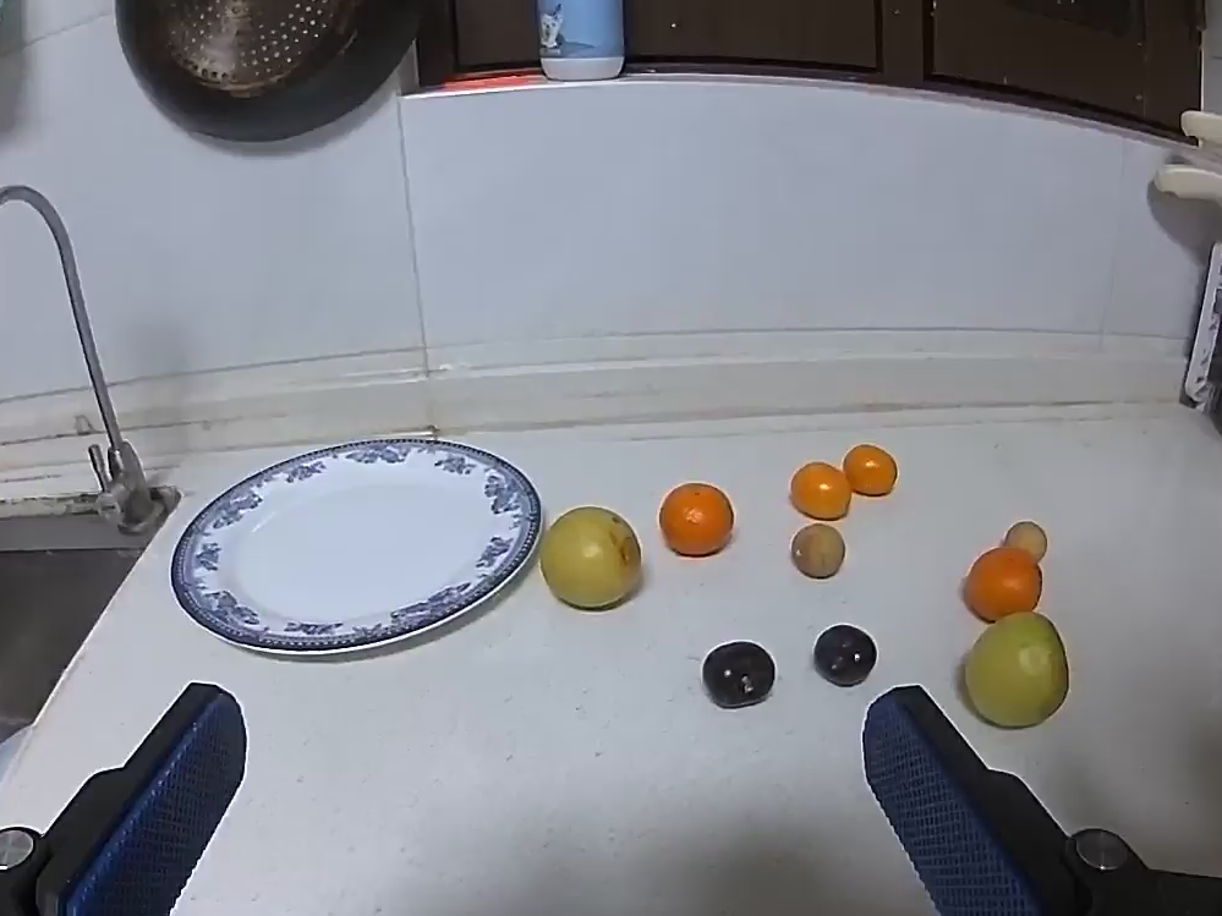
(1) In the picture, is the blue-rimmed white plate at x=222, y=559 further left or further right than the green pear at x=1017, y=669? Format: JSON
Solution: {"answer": "left"}
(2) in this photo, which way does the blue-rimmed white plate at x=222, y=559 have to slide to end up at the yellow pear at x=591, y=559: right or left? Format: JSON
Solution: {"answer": "right"}
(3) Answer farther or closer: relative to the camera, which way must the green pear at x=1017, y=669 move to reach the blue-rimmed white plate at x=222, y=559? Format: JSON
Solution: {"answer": "farther"}
